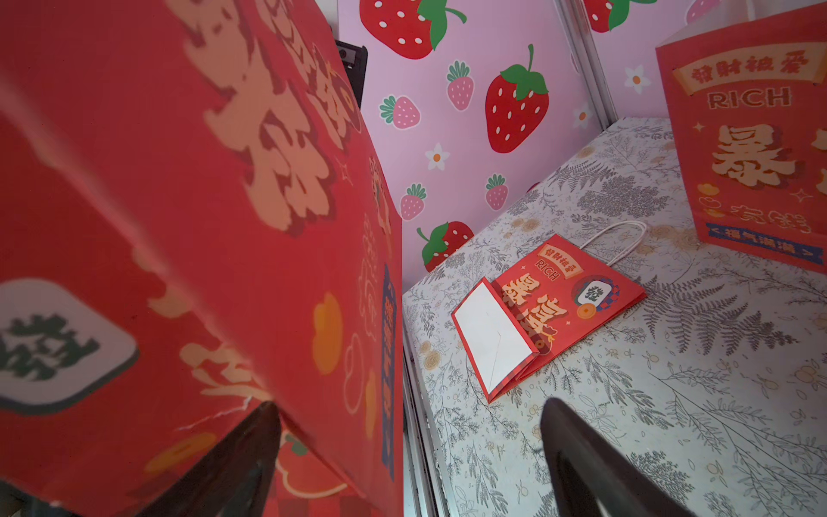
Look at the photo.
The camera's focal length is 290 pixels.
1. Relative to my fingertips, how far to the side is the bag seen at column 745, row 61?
Right by 0.287 meters
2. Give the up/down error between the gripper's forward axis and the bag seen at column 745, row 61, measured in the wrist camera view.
Up by 0.114 meters
